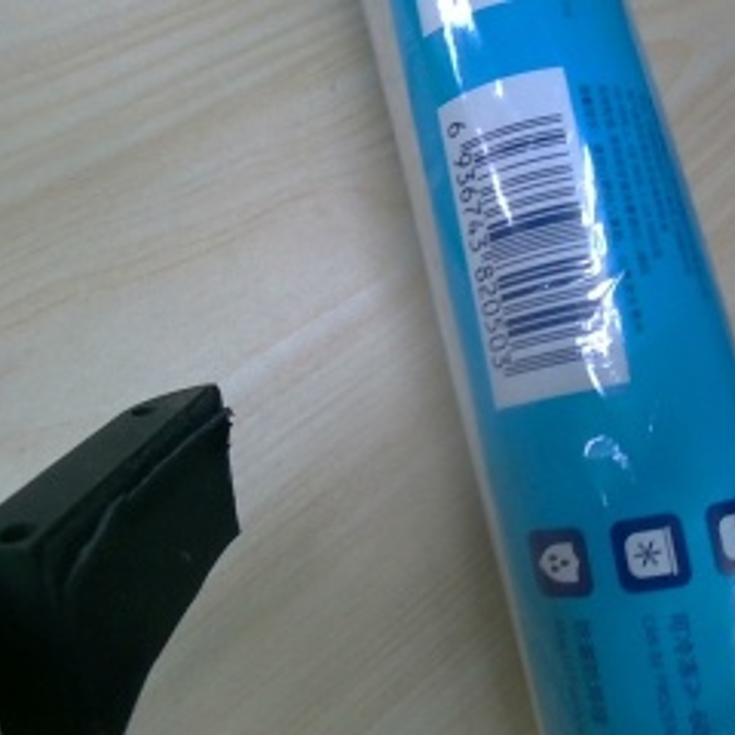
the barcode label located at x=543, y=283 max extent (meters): 0.060
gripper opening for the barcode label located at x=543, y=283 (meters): 0.025
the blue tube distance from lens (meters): 0.109
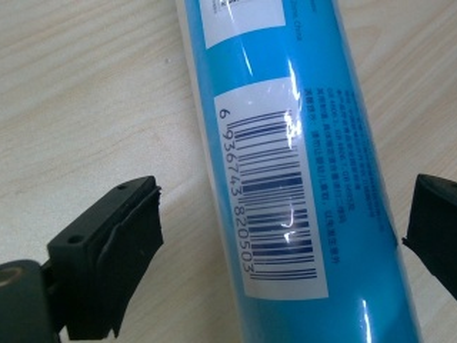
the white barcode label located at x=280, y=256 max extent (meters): 0.060
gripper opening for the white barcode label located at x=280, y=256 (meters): 0.024
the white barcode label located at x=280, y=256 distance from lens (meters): 0.084
